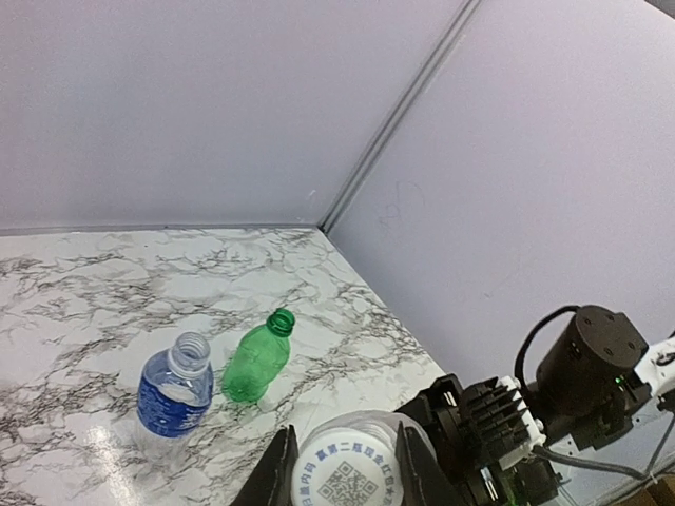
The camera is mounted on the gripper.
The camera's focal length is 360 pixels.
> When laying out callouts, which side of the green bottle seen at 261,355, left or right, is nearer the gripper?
right
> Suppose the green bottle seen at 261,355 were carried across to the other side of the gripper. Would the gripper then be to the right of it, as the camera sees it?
no
